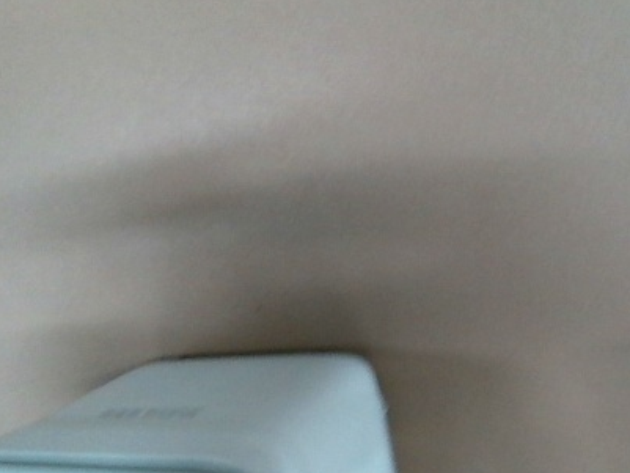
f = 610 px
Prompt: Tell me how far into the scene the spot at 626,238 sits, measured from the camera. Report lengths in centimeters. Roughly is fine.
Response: The depth is 23 centimeters.

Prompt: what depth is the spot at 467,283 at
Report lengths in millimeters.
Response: The camera is 255 millimeters from the spot at 467,283.

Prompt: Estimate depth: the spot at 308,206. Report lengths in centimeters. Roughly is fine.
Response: Somewhere near 28 centimeters.

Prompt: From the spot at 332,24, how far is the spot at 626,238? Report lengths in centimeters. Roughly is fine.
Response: 15 centimeters or so.

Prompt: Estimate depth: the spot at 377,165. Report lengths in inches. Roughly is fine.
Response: The depth is 10 inches.

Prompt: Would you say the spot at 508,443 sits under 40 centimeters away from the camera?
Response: Yes.

